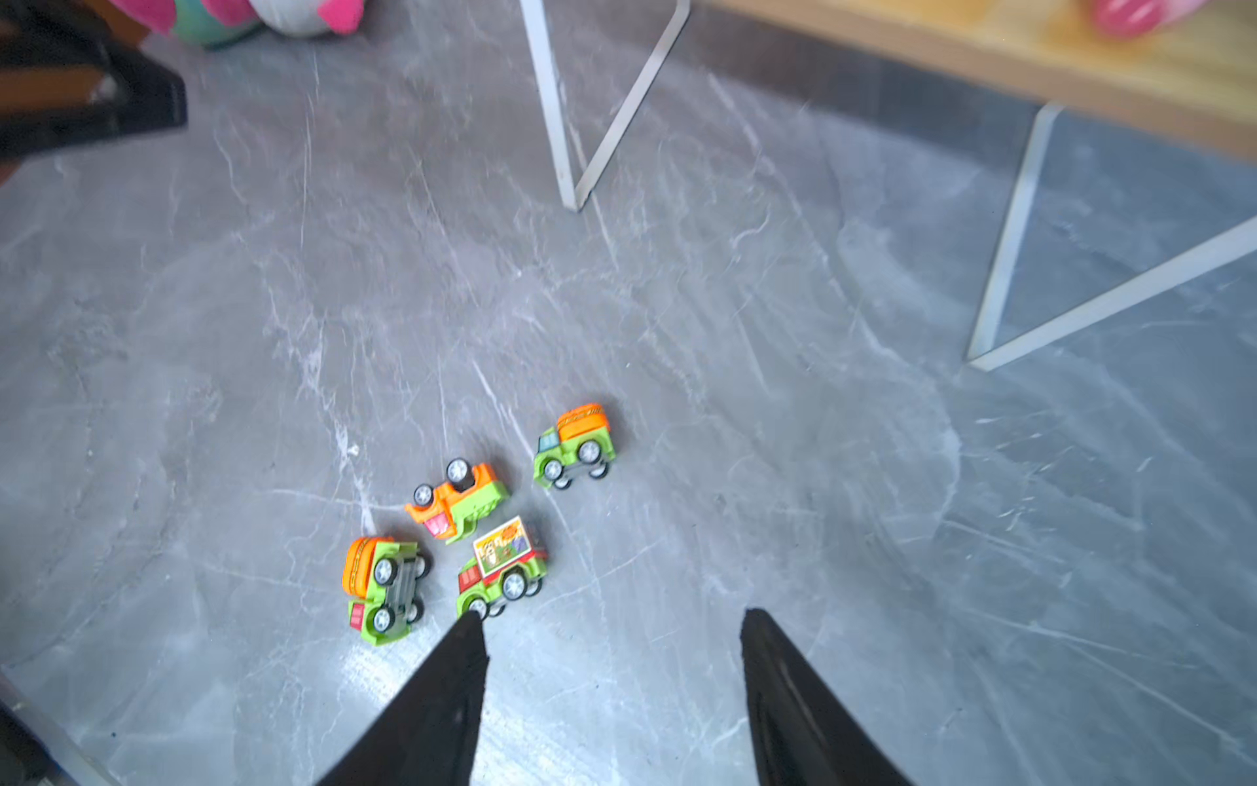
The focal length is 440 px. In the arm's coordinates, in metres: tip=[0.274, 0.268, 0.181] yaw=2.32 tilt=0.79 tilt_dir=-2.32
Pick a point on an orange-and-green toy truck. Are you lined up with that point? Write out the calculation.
Orange-and-green toy truck: at (573, 443)
Where the gripper would land if lowered vertically: (637, 579)
Gap right in the picture: about -0.034 m
Gap up in the picture: about 0.069 m
Picture right, in the arm's axes = (cos(yaw), sin(yaw)) = (cos(2.32), sin(2.32)) = (-0.681, 0.732)
Picture up, in the arm's axes = (-sin(yaw), cos(yaw)) = (-0.732, -0.681)
Move = gap right * picture right + gap up * picture up = -0.034 * (-0.681, 0.732) + 0.069 * (-0.732, -0.681) = (-0.027, -0.072) m
Goal = tip + move = (0.274, 0.268) + (-0.027, -0.072) = (0.247, 0.196) m
Distance to move = sqrt((-0.027)^2 + (-0.072)^2) = 0.077 m
Lined up (within 0.02 m)? 0.077 >= 0.02, so no
